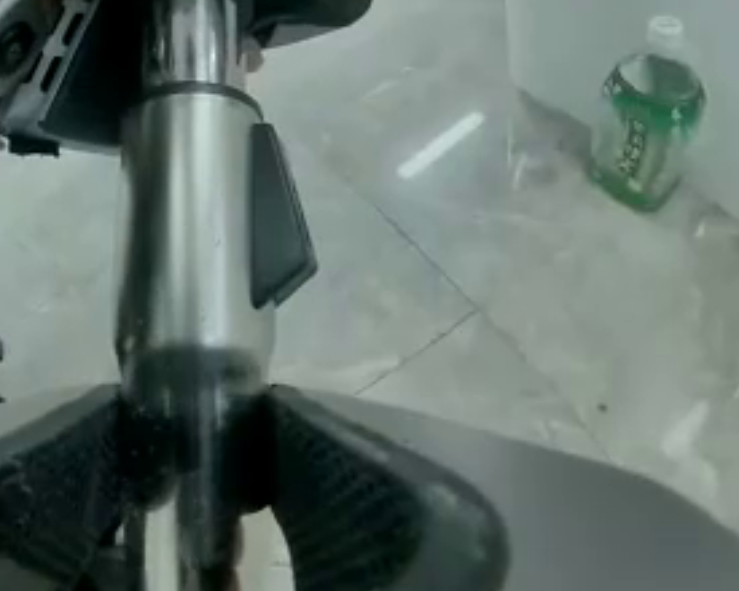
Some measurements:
Could you estimate how far point (377, 108) is from the camera?
Options: 14.8 centimetres | 31.7 centimetres | 67.8 centimetres
67.8 centimetres
How do point (560, 291) and point (353, 135) compare, which is closer to the camera?
Options: point (560, 291) | point (353, 135)
point (560, 291)
How far does point (495, 323) lie from the point of view of this shot?
Options: 134.0 centimetres | 80.2 centimetres | 48.0 centimetres | 223.8 centimetres
48.0 centimetres
How far does point (339, 364) lie from the point of view of this shot?
Options: 48.9 centimetres | 22.8 centimetres
48.9 centimetres
